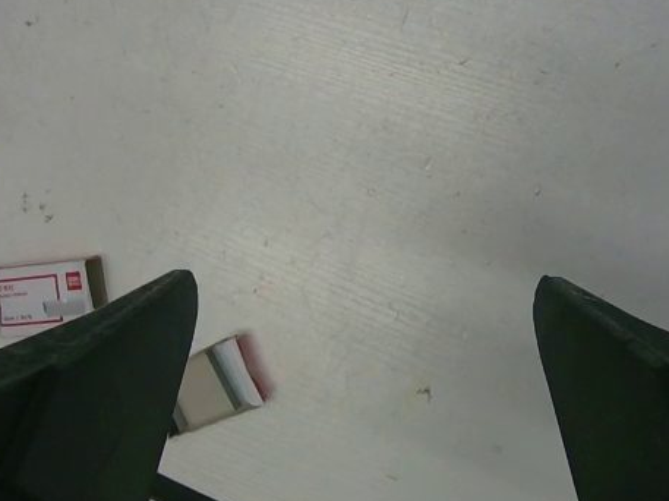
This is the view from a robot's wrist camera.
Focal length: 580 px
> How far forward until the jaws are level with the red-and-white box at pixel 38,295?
It's 8.6 centimetres.
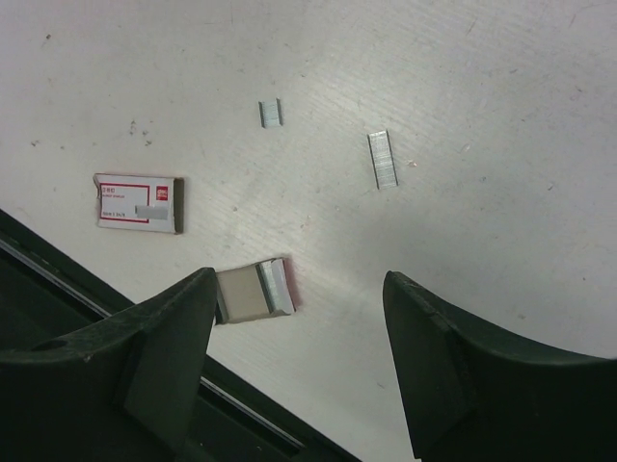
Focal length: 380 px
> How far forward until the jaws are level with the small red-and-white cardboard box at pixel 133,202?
It's 10.6 centimetres.
